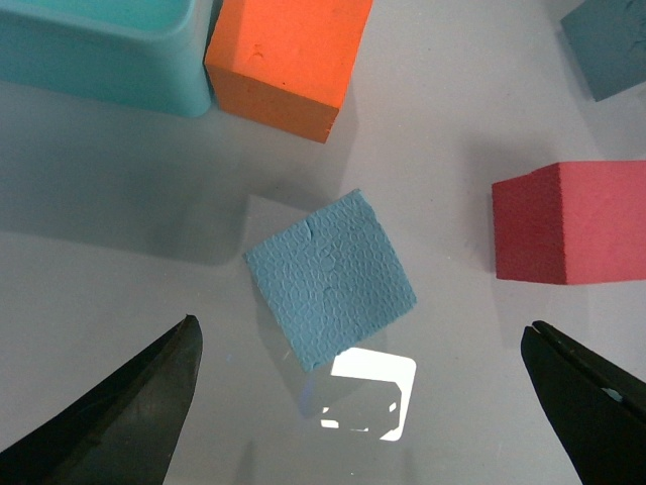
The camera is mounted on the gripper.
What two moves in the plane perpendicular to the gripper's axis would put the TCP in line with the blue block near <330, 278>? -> 0.5 cm to the left / 2.7 cm down
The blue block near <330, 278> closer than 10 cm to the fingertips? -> yes
